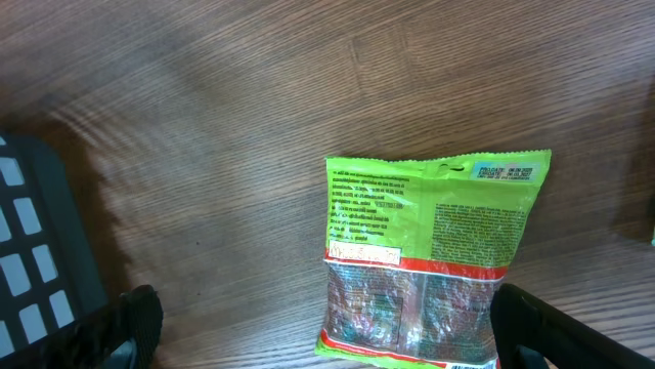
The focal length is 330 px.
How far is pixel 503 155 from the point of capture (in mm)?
209

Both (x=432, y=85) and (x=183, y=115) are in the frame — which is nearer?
(x=432, y=85)

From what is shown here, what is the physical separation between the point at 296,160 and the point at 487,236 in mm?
145

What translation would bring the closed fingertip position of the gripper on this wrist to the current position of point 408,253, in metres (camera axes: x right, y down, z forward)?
(0.055, 0.012, 0.129)

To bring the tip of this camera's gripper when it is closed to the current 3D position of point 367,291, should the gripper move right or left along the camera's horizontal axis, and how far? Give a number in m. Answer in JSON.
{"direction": "right", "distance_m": 0.029}

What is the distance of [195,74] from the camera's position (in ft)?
0.851

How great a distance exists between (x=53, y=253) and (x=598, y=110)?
0.405 metres

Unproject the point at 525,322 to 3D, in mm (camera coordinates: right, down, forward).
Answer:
(47, 33, 79)

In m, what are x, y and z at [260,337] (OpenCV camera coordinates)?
(-0.058, 0.129, 0.280)

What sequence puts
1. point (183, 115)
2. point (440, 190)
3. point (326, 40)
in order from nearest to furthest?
point (440, 190) < point (326, 40) < point (183, 115)

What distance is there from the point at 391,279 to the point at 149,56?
0.252 meters

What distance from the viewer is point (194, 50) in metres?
0.257

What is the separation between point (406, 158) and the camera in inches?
9.69

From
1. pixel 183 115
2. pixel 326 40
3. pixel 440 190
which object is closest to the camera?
pixel 440 190

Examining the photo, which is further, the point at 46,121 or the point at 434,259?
the point at 46,121

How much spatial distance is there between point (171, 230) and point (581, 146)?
31.9 cm

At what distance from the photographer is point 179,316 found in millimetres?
288

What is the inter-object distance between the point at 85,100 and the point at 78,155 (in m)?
0.047

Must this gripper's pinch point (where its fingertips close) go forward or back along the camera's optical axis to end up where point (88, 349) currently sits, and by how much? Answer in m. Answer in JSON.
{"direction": "back", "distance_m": 0.027}

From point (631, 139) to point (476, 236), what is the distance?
0.420ft

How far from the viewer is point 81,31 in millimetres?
268

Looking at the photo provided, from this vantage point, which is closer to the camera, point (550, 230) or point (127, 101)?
point (550, 230)

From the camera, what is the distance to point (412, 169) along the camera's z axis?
0.221 meters

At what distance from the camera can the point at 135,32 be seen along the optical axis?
0.262 meters

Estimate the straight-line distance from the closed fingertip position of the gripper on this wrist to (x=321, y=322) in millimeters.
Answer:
193

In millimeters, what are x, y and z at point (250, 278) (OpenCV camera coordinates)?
(-65, 77, 275)

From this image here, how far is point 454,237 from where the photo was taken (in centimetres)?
21.8
